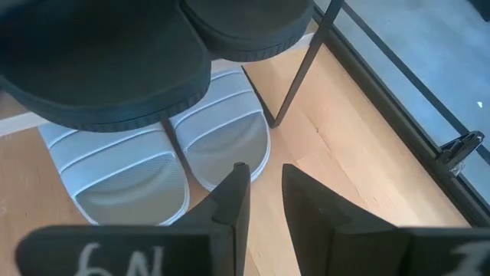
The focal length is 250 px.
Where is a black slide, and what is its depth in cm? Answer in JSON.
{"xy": [249, 29], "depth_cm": 12.2}
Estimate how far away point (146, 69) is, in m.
0.104
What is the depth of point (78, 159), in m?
0.207
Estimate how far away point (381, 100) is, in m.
0.331
